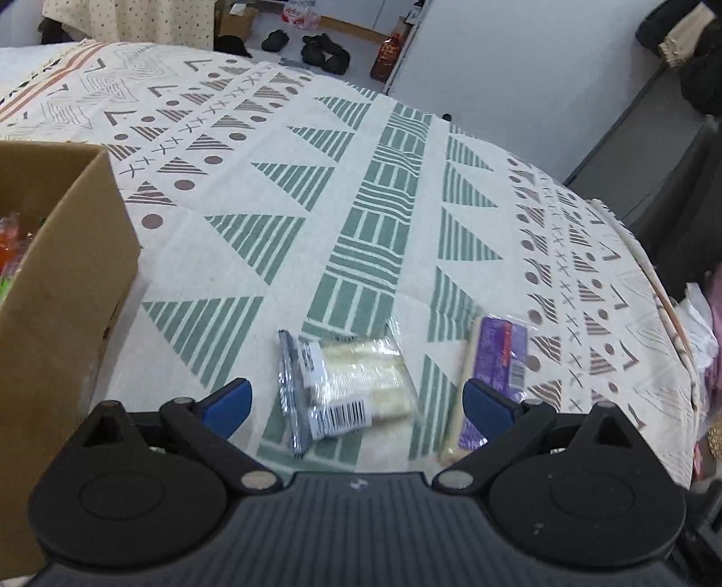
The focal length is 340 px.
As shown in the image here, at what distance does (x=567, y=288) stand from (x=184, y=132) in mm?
439

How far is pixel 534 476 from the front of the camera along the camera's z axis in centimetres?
5.5

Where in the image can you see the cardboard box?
(67, 281)

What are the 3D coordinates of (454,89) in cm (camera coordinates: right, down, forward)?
(39.8, -87.1, 114.7)

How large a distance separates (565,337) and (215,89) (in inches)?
19.21

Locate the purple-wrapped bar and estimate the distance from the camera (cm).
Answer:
[497, 362], 21.2 cm

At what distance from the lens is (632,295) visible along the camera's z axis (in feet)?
1.140

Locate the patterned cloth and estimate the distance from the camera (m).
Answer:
[317, 188], 0.280 m

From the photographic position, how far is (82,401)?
12.2cm

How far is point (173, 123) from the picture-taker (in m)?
0.283

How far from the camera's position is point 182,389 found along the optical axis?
162 millimetres

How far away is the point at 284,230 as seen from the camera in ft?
0.798

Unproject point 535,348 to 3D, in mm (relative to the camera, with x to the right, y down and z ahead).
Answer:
(153, 41, 259)

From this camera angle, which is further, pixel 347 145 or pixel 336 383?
pixel 347 145

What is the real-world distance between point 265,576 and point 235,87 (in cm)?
46.1

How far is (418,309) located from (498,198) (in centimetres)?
21.4

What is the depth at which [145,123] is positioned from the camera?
0.896ft

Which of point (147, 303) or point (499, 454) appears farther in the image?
point (147, 303)

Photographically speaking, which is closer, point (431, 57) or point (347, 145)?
point (347, 145)

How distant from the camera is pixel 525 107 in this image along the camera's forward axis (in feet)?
3.621
